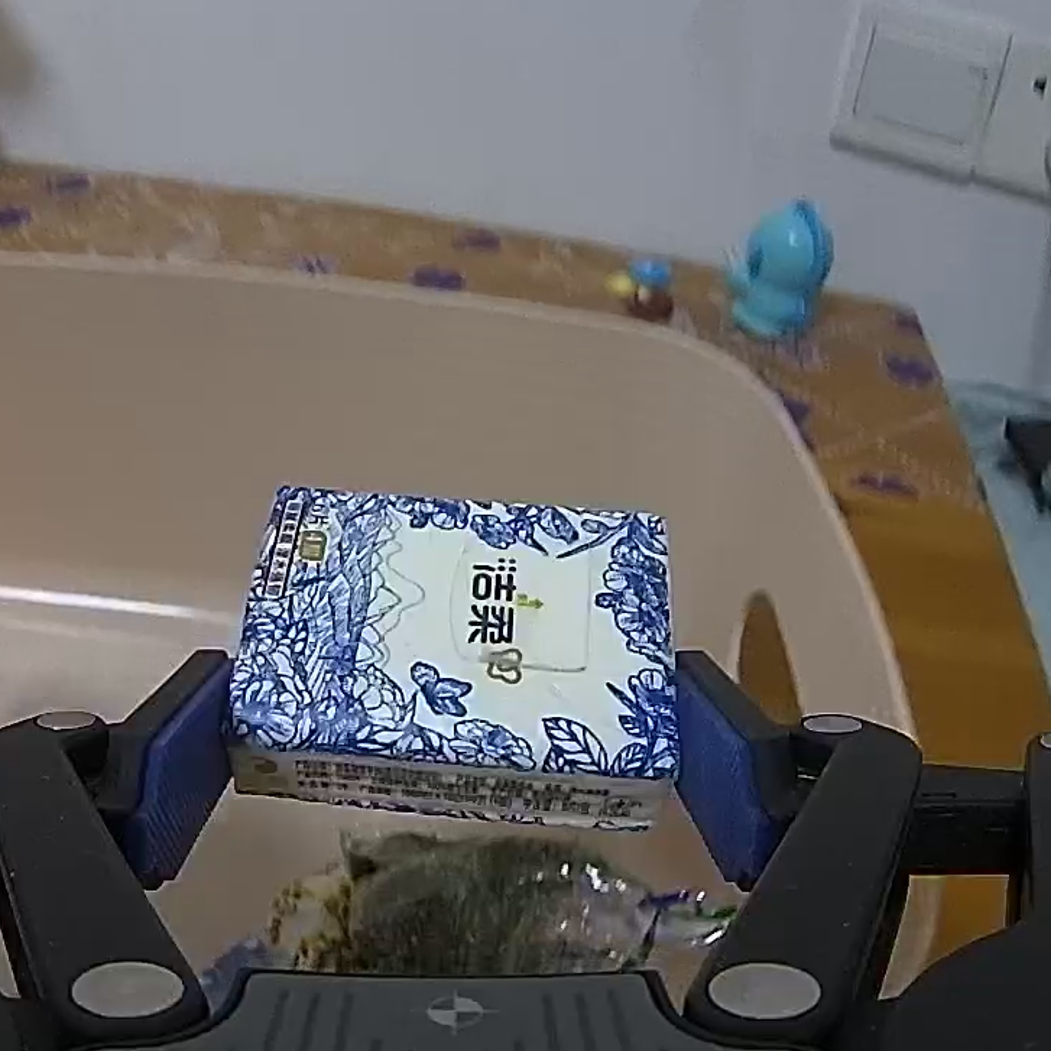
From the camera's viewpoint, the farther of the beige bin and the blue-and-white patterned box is the beige bin.
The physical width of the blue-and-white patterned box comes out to 56 mm.
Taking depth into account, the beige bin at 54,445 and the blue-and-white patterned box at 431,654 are 202 mm apart.
